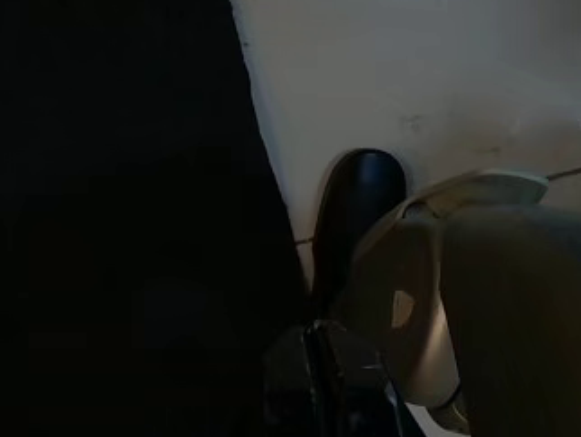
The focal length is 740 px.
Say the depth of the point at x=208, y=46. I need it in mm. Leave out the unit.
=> 579
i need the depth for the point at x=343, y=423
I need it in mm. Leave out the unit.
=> 80
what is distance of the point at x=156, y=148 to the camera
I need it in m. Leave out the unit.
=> 0.58
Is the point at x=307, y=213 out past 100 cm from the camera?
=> No.
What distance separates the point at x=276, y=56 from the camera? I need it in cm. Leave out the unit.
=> 58
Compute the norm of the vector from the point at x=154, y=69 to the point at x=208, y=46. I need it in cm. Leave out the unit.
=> 5
